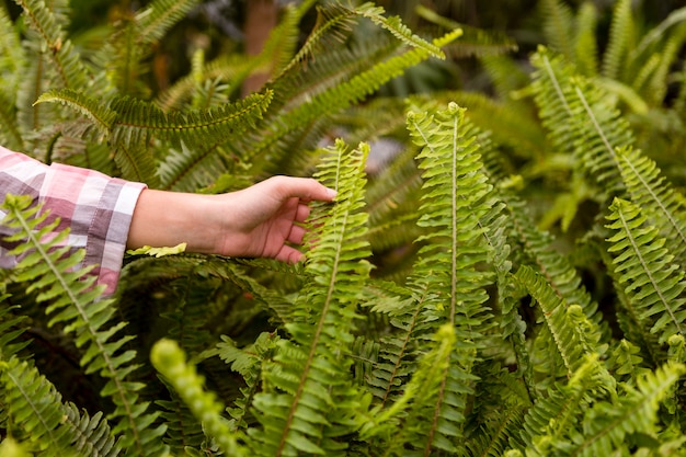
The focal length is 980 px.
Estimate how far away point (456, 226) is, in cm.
95.7
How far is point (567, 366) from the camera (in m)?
0.985
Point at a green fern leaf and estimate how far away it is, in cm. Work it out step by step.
Position in the image: (449, 264)
Edge pixels: (449, 448), (453, 103)
Span in pixels = √((453 − 449)² + (448 − 103)²) = 345 px
Real span ≈ 34.0 cm
Depth = focal length × real span / span in pixels = 980 × 34.0 / 345 = 96.6 cm
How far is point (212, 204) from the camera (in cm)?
104.6
